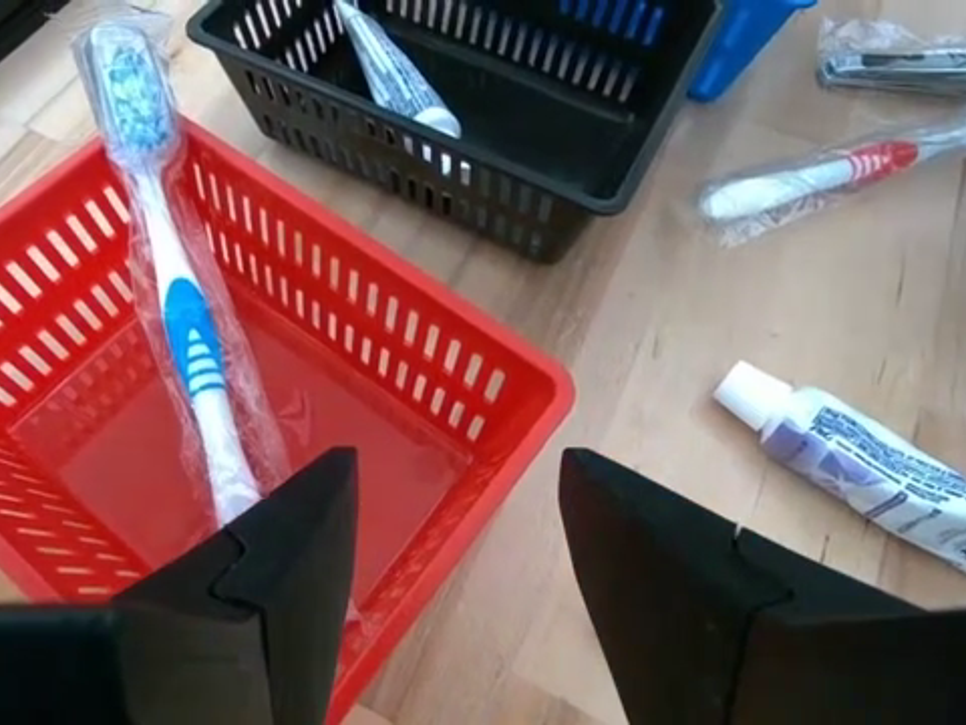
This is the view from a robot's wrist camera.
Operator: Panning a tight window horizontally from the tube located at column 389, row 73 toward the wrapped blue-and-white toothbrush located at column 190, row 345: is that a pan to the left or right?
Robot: Left.
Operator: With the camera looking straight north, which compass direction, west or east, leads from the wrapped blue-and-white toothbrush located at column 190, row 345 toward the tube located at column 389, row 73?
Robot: East.
